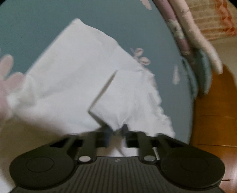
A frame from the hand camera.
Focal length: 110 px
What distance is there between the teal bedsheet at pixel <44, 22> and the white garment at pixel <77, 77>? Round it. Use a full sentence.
From the teal bedsheet at pixel <44, 22> to the white garment at pixel <77, 77> it is 4 inches.

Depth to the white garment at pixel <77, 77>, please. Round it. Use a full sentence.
The white garment at pixel <77, 77> appears at a camera distance of 5 inches.

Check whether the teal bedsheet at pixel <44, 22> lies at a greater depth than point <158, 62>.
no

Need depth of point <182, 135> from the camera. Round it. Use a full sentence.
The distance between the camera and point <182, 135> comes out to 19 inches.

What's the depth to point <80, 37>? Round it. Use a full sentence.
Along the camera's viewing axis, point <80, 37> is 5 inches out.

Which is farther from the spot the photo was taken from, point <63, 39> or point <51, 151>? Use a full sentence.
Comparing point <51, 151> and point <63, 39>, the more distant object is point <63, 39>.

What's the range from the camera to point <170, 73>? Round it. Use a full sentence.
Point <170, 73> sits 15 inches from the camera.

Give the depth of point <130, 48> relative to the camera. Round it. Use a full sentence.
In this image, the depth of point <130, 48> is roughly 8 inches.

